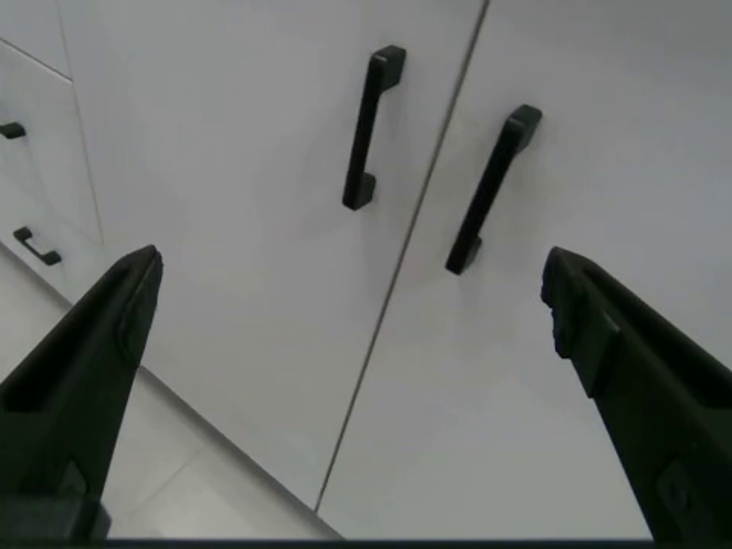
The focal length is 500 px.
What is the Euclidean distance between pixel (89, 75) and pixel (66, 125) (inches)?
Just about 3.9 inches.
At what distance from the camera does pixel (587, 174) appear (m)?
It's 0.250 meters away.
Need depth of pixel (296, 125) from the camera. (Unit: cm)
34.1 centimeters, roughly.
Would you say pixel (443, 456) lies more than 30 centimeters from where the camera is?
yes
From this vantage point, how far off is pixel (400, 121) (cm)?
It's about 29.7 centimeters away.
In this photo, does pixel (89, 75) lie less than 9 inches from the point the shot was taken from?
no
